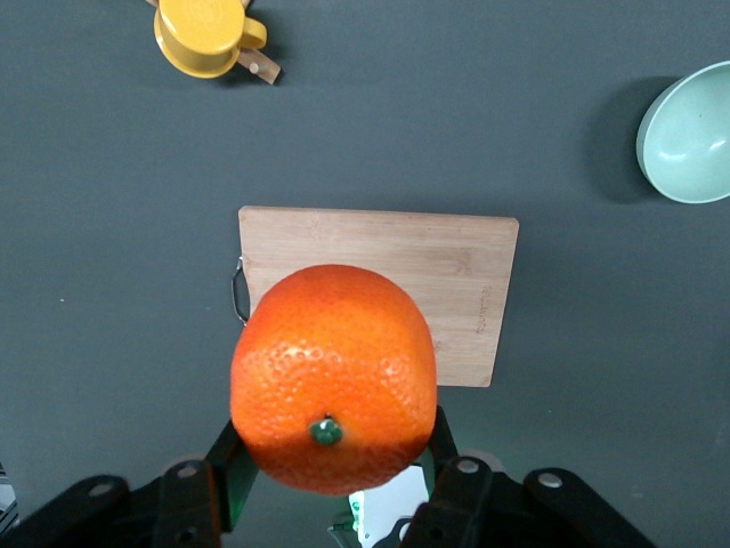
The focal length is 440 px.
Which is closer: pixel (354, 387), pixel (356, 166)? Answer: Pixel (354, 387).
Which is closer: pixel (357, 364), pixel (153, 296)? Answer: Pixel (357, 364).
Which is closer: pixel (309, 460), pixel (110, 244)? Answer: Pixel (309, 460).
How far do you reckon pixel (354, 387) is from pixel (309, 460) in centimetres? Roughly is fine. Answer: 3 cm.
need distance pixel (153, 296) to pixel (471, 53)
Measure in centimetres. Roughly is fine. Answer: 48 cm.
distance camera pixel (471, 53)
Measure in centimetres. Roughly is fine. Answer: 46 cm.
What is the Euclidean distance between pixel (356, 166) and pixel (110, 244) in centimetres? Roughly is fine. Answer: 33 cm.
